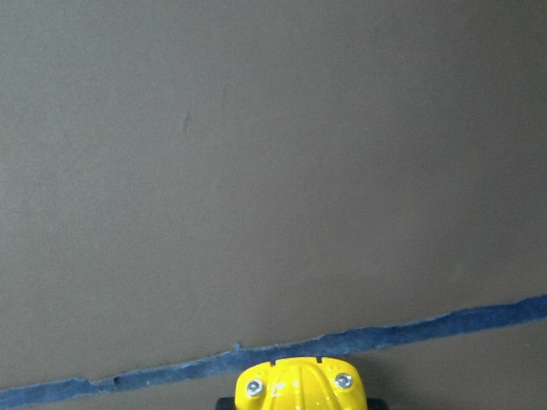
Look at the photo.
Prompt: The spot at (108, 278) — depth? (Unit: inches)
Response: 6.9 inches.

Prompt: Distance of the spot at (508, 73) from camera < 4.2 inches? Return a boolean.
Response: False

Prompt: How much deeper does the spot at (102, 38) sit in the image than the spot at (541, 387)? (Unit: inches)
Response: 1.0 inches.

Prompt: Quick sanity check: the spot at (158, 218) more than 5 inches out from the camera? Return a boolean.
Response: True

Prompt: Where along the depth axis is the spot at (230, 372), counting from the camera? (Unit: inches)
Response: 6.6 inches.

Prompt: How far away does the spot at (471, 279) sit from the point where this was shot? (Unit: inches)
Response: 6.4 inches.

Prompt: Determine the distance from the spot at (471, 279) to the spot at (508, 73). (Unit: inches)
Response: 3.5 inches.

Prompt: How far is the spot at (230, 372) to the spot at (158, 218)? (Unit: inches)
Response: 2.9 inches.

